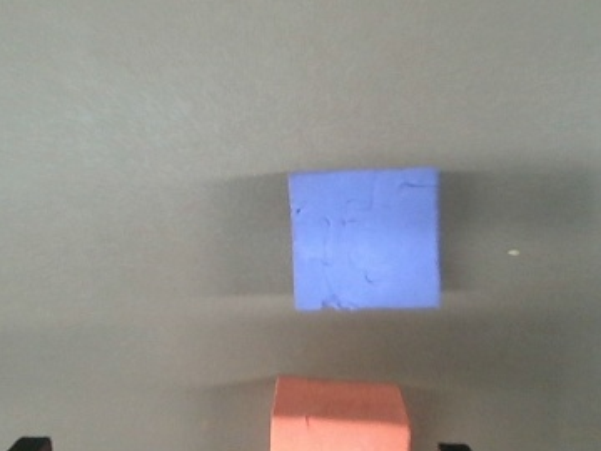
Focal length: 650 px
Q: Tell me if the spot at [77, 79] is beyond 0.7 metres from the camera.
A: No.
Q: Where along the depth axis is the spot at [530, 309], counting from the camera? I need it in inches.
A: Close to 13.2 inches.
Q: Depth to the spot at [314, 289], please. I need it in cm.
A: Close to 27.5 centimetres.
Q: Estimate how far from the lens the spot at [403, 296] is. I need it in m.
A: Maybe 0.276 metres.
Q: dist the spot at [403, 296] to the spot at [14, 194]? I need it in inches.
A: ~8.0 inches
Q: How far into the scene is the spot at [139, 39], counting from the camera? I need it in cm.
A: The spot at [139, 39] sits about 32.2 centimetres away.
